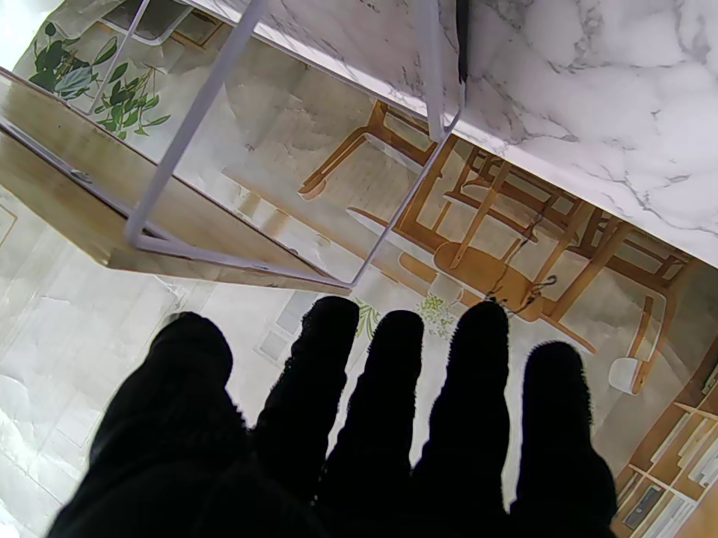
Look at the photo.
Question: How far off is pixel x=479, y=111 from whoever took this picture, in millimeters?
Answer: 334 mm

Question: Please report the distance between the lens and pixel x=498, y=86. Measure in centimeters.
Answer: 28.5 cm

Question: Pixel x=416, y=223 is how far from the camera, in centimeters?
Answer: 65.1 cm

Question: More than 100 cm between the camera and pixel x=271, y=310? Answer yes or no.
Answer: No

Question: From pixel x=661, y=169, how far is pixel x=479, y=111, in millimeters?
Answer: 132 mm

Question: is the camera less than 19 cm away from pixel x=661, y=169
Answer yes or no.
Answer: No

